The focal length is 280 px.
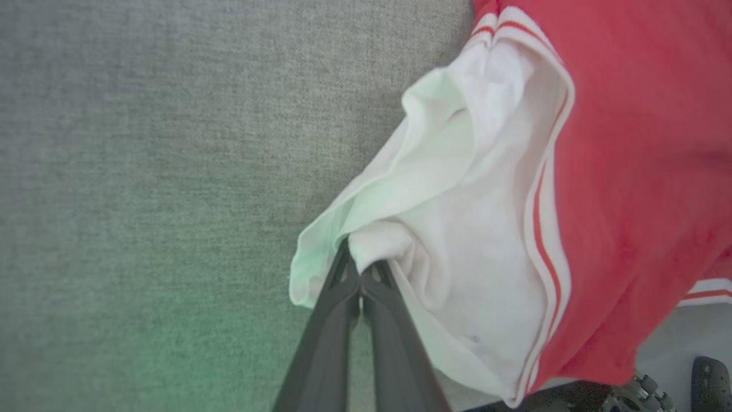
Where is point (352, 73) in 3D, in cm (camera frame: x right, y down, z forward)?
(-0.4, -4.3, 9.6)

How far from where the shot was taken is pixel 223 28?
8.7cm

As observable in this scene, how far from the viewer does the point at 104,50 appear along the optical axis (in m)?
0.080

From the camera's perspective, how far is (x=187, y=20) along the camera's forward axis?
8.5 cm

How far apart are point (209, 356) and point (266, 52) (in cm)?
10.3

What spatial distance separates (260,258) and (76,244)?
0.179ft

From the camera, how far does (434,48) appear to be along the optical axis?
10.3 centimetres

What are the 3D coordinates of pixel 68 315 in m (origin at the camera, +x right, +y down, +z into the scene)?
(-0.092, 0.037, 0.082)

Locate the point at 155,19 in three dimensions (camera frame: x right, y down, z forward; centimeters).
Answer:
(-6.5, -5.5, 8.3)

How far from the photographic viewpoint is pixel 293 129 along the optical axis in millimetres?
93

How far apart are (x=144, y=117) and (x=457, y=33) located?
11.2cm

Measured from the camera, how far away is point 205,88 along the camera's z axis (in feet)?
0.284

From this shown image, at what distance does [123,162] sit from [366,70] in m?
0.082

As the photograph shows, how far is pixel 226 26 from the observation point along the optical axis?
0.087m

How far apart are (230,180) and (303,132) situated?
2.8cm

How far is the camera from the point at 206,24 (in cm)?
8.6

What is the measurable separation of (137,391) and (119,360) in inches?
0.48

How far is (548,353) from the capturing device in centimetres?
12.4
